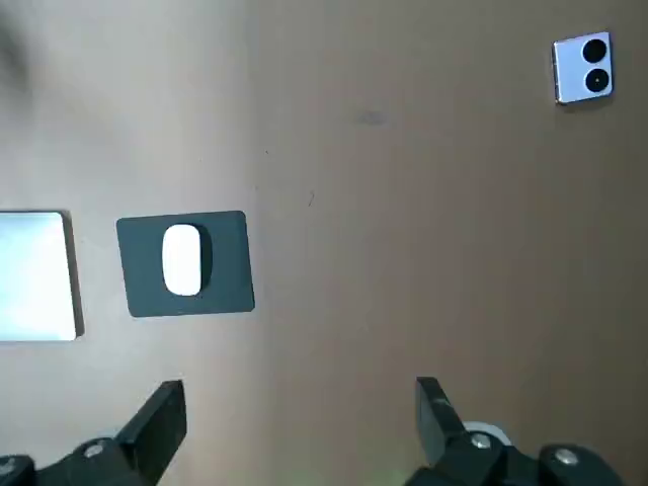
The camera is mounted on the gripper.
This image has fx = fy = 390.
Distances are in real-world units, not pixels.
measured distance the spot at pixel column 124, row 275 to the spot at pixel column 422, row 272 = 48 cm.
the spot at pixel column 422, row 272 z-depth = 62 cm.
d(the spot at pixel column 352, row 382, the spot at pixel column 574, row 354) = 36 cm.
